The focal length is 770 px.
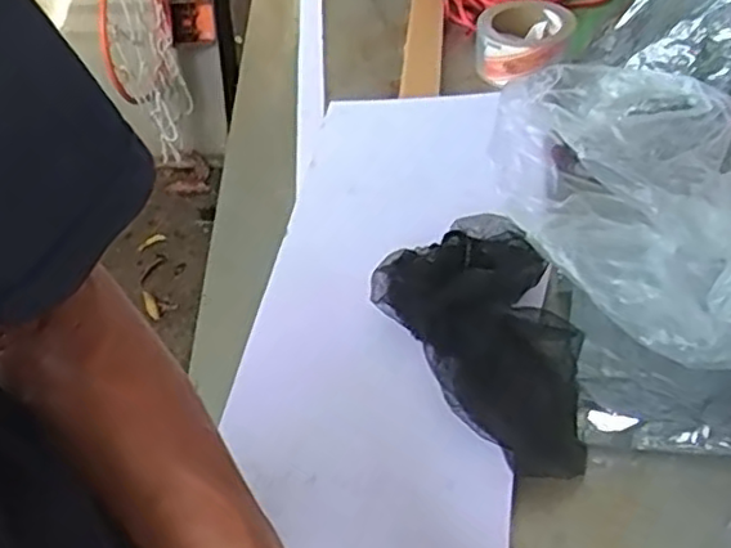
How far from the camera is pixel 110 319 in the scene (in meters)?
0.354

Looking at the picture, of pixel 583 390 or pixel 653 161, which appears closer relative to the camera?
pixel 583 390

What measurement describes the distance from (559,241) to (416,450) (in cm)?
18.7

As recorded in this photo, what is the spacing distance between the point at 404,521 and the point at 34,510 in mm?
237

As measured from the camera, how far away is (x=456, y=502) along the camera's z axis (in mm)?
473

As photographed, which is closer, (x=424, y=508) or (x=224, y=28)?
(x=424, y=508)

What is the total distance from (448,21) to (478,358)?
527 millimetres

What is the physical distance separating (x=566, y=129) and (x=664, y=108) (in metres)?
0.100

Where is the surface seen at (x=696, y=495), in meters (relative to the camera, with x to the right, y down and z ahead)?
(0.204, 0.136, 0.473)

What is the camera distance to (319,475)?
0.504 meters

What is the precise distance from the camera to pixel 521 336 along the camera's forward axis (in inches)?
20.96

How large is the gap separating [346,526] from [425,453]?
0.067 m

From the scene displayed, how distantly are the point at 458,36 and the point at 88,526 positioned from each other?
0.727 m

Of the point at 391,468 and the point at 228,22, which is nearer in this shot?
the point at 391,468

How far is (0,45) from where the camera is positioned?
25.0 cm

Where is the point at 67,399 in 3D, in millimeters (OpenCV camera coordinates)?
(-134, 56, 346)

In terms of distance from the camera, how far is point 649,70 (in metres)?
0.638

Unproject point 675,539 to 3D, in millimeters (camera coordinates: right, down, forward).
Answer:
(183, 157, 456)

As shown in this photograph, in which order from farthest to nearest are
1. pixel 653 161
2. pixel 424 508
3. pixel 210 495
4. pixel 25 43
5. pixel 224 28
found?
pixel 224 28 → pixel 653 161 → pixel 424 508 → pixel 210 495 → pixel 25 43

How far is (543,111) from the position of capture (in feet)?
1.953

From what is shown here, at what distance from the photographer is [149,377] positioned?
1.155 ft

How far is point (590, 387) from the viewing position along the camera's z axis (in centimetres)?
51.8

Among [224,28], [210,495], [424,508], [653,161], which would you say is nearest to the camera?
[210,495]
